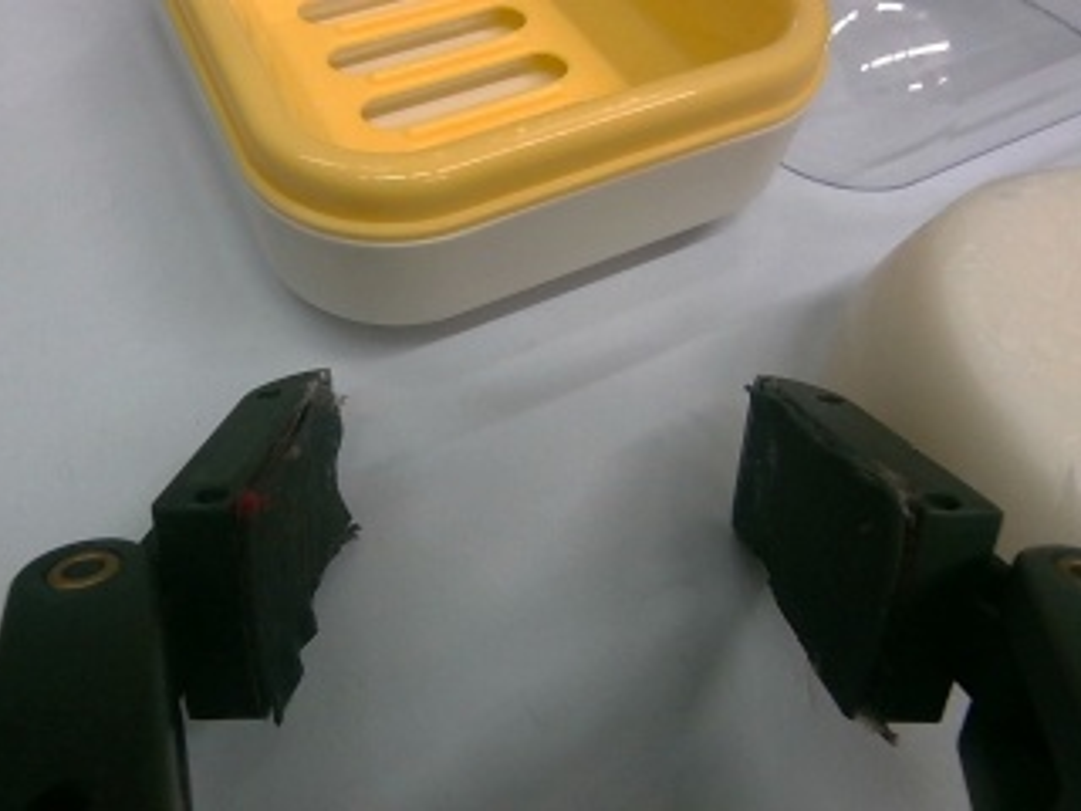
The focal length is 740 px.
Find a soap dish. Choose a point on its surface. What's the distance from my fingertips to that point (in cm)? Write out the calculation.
Where the fingertips would meet: pixel (535, 454), depth ≈ 11.4 cm
Soap dish: pixel (474, 143), depth ≈ 9.4 cm
Ahead = object depth - fingertip depth = 9.4 - 11.4 = -2.0 cm
Right of the fingertips ≈ -0.9 cm
Down from the fingertips ≈ -4.1 cm
Straight-line distance = √(ahead² + right² + down²) = √((-2.0)² + (-0.9)² + (-4.1)²) = 4.6 cm
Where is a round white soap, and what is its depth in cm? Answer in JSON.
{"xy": [1011, 353], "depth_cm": 8.2}
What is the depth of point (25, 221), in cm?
13.6
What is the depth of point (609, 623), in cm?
10.2
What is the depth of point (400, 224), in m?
0.095
